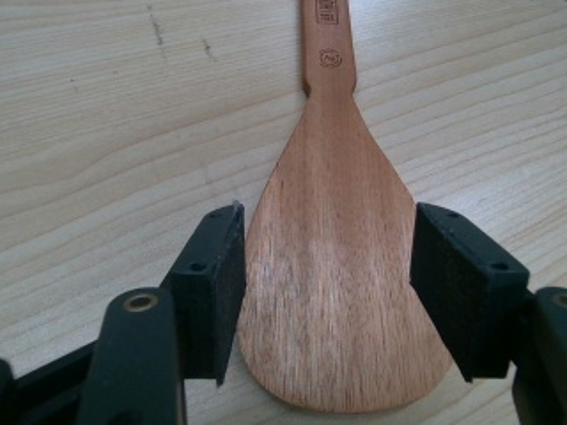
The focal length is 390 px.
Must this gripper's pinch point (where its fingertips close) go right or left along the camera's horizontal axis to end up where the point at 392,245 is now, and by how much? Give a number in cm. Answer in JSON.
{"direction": "right", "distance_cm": 2.9}

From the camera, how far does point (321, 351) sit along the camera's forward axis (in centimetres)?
12.5

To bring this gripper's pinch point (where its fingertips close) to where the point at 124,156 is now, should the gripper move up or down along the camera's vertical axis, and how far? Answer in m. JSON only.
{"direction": "up", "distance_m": 0.031}

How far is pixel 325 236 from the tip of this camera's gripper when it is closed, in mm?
29

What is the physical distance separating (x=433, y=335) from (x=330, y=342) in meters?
0.035

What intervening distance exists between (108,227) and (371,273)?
0.100m

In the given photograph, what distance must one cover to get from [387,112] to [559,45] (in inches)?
4.49

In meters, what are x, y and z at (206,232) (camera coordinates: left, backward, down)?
(0.018, -0.089, 0.005)

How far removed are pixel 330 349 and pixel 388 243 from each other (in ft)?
0.145

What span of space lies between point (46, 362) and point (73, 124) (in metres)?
0.097

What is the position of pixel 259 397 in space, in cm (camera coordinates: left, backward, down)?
(0.8, -12.5, 6.0)

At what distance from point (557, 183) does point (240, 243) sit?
151 millimetres

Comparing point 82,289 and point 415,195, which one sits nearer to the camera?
point 82,289

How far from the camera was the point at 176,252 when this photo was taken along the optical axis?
0.146m

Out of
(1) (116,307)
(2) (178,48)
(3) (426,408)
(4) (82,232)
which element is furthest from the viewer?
(2) (178,48)

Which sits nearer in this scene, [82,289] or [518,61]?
[82,289]

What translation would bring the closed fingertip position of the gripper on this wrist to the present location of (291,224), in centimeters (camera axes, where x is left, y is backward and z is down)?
(0.8, -3.0, -0.3)

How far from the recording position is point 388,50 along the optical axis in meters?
0.197

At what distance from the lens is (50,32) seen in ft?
0.621

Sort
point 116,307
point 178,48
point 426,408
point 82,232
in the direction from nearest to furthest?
point 116,307
point 426,408
point 82,232
point 178,48

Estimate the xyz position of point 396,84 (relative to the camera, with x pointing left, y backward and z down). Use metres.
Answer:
(-0.055, -0.187, -0.063)

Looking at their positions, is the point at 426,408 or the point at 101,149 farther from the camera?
the point at 101,149

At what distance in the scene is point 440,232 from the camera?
0.086m

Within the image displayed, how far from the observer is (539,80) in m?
0.194

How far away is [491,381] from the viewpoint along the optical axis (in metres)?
0.131

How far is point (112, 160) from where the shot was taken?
161 mm

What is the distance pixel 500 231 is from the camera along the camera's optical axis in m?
0.156
